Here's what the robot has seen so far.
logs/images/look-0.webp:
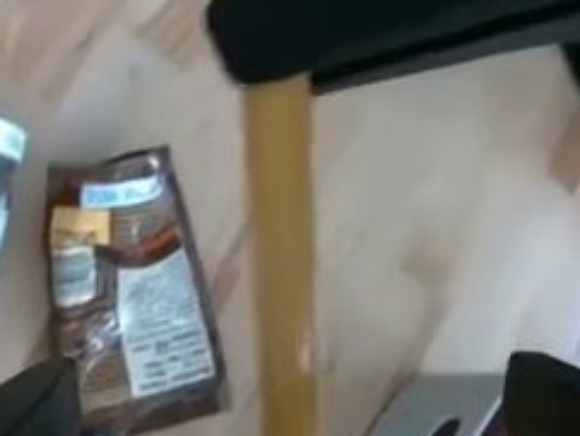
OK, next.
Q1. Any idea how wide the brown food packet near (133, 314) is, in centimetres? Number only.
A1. 7

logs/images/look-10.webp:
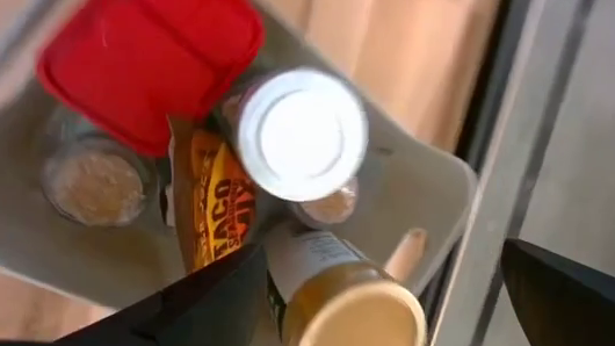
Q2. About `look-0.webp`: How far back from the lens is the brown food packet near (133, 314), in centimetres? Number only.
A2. 34

